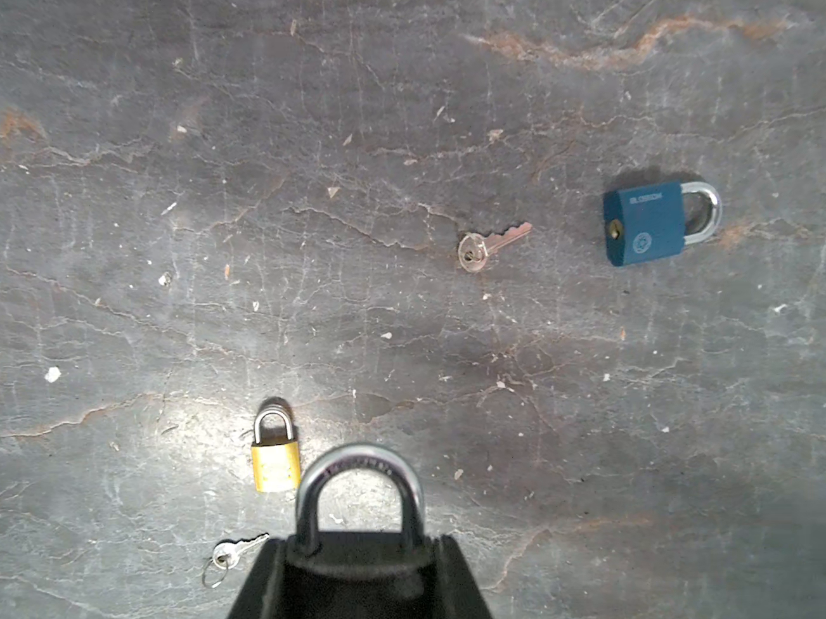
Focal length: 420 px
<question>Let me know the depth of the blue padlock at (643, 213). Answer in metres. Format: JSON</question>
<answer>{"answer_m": 0.220}</answer>
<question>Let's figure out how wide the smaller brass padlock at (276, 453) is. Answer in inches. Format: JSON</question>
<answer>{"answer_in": 1.0}</answer>
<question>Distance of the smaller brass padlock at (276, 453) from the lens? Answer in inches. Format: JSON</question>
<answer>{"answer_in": 8.8}</answer>
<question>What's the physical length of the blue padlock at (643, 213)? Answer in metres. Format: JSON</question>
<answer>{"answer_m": 0.066}</answer>
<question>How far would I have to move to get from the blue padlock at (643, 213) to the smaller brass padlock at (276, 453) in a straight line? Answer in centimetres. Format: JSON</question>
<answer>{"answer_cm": 22.5}</answer>
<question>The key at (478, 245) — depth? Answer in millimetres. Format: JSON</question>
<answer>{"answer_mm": 226}</answer>
